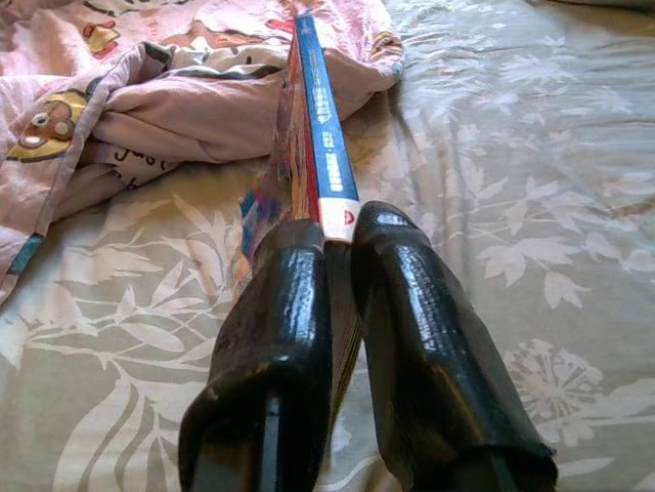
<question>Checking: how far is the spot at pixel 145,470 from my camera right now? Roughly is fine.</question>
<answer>21 cm</answer>
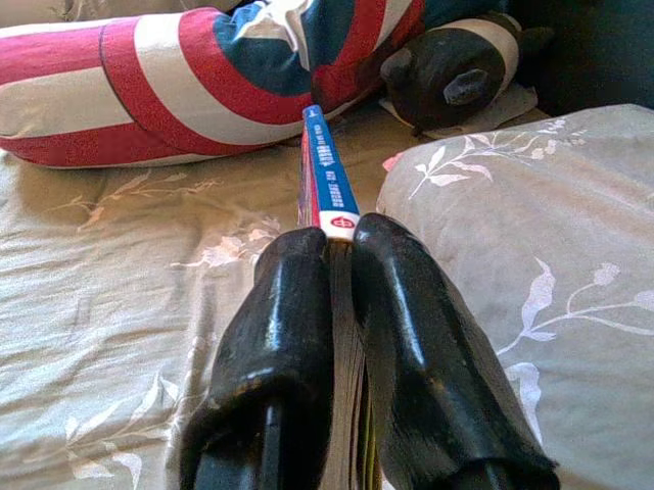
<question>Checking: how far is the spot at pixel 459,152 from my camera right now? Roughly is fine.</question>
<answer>49 cm</answer>
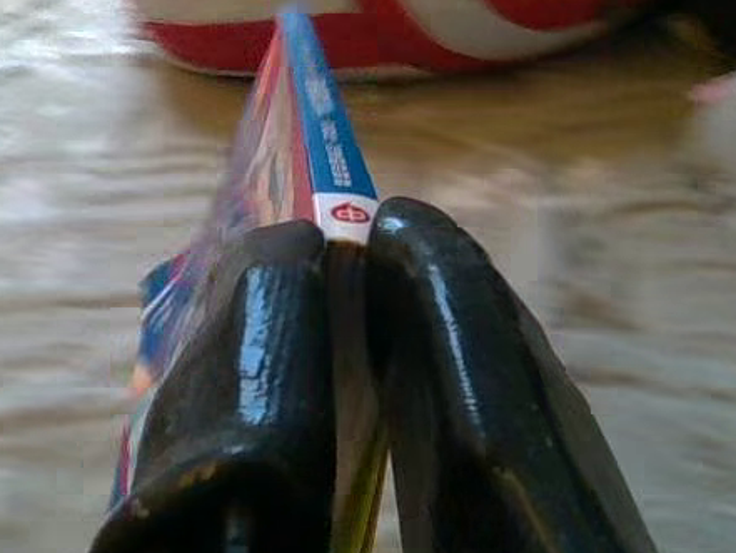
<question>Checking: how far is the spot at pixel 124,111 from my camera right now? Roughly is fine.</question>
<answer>73 cm</answer>
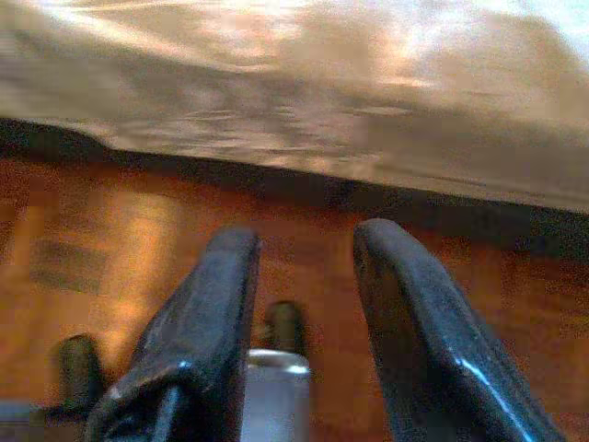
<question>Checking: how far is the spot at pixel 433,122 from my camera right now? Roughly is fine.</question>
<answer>33 cm</answer>
